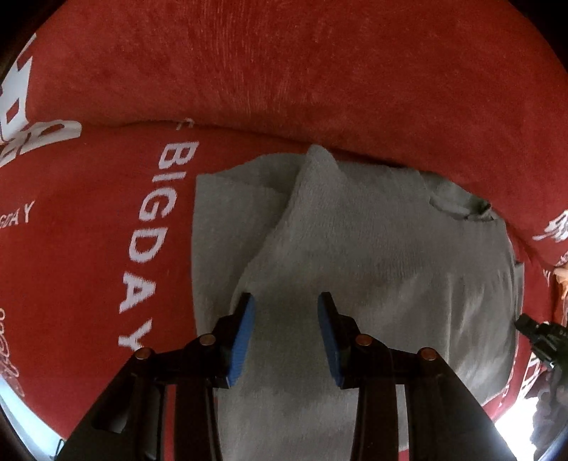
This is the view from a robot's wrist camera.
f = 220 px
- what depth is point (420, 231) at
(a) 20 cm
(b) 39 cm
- a
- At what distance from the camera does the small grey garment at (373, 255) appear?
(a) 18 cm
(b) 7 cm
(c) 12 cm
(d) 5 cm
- a
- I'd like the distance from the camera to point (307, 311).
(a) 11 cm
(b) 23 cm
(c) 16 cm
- c
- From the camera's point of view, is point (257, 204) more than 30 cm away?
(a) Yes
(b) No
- b
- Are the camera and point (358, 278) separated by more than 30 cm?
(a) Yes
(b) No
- b
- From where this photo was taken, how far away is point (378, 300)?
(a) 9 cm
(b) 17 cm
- b
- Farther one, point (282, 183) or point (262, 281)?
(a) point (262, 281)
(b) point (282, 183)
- b
